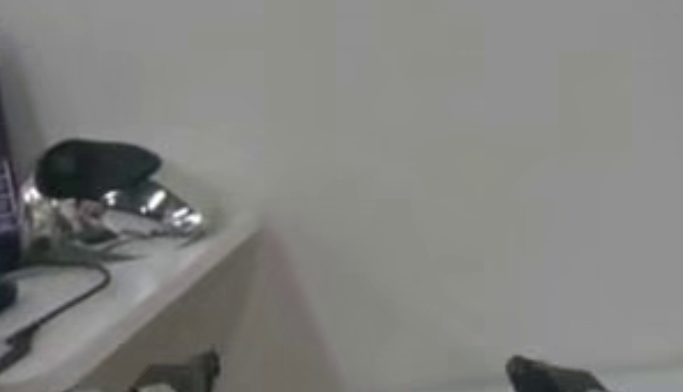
Prompt: What's the distance to the point at 665,91 from the camera position in cm? Just the number.
Response: 64.3

Prompt: depth from camera for the point at 434,137
I need it in cm. Just the number.
Response: 70.0

Prompt: Please estimate how far the point at 363,383 lies from the point at 402,234. I need it in cm. Just the number.
Response: 16.3

